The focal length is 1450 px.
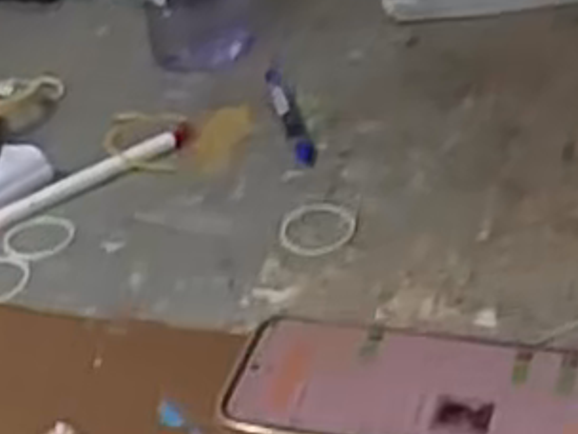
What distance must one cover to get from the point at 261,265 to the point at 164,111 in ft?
0.65

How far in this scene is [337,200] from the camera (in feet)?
2.55

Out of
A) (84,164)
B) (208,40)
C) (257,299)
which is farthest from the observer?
(208,40)

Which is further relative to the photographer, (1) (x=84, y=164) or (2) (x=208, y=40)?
(2) (x=208, y=40)

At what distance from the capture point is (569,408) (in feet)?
1.87

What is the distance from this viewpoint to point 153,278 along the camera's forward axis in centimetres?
73.5

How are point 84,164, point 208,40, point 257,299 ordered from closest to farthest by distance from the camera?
point 257,299, point 84,164, point 208,40

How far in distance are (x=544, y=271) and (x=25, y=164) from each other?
30.4 centimetres

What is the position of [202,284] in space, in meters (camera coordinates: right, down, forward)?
(-0.044, 0.034, 0.735)

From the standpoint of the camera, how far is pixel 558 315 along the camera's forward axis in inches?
26.73

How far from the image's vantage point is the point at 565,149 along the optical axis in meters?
0.80

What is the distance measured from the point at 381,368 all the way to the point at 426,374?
0.060ft

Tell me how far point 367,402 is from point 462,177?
244mm

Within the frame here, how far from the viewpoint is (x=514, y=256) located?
2.351ft

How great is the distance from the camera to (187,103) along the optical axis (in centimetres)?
90.2

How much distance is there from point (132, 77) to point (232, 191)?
17.1 cm

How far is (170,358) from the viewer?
0.67 m

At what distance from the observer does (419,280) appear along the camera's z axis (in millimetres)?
706

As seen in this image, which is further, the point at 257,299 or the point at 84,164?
the point at 84,164

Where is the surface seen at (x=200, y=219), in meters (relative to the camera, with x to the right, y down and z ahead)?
(-0.049, 0.002, 0.791)

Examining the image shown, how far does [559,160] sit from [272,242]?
16.7 centimetres

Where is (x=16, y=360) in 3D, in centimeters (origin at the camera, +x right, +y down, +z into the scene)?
(-13.3, 7.0, 69.7)
